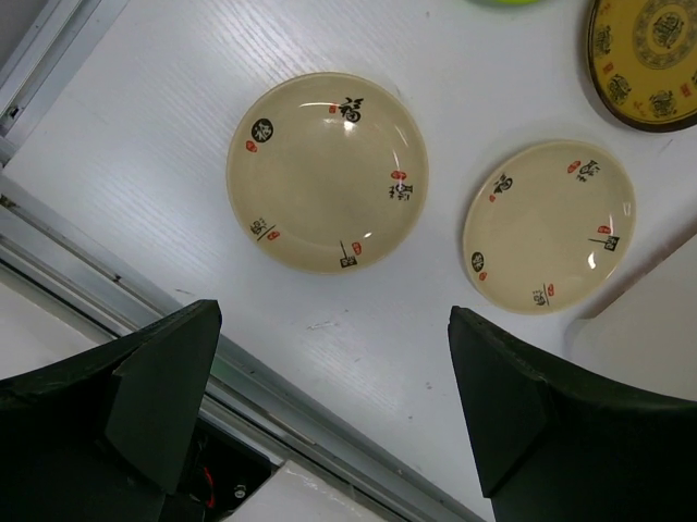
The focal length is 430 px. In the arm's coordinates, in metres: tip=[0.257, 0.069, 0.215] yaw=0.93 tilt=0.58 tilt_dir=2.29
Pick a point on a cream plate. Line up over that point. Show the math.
Cream plate: pixel (328, 163)
Where the gripper would land: (308, 207)
Error right in the image ≈ 0.016 m
Error up in the image ≈ 0.034 m
Image right, in the arm's axes = (cos(yaw), sin(yaw)) = (cos(0.93), sin(0.93)) = (0.598, 0.802)
Image up, in the arm's axes = (-sin(yaw), cos(yaw)) = (-0.802, 0.598)
Move = error right · image right + error up · image up = 0.016 · (0.598, 0.802) + 0.034 · (-0.802, 0.598) = (-0.018, 0.033) m
New position = tip + move = (0.257, 0.069) + (-0.018, 0.033) = (0.239, 0.102) m
Distance to move = √((-0.018)² + 0.033²) = 0.038 m
Lined up to begin with (within 0.02 m)? 0.038 ≥ 0.02, so no
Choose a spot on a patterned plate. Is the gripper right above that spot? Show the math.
Patterned plate: pixel (643, 40)
Where the gripper would land: (308, 207)
Error right in the image ≈ 0.256 m
Error up in the image ≈ 0.125 m
Image right, in the arm's axes = (cos(yaw), sin(yaw)) = (cos(0.93), sin(0.93)) = (0.598, 0.802)
Image up, in the arm's axes = (-sin(yaw), cos(yaw)) = (-0.802, 0.598)
Move = error right · image right + error up · image up = 0.256 · (0.598, 0.802) + 0.125 · (-0.802, 0.598) = (0.053, 0.280) m
New position = tip + move = (0.257, 0.069) + (0.053, 0.280) = (0.310, 0.349) m
Distance to move = √(0.053² + 0.280²) = 0.285 m
Lined up (within 0.02 m)? 0.285 ≥ 0.02, so no
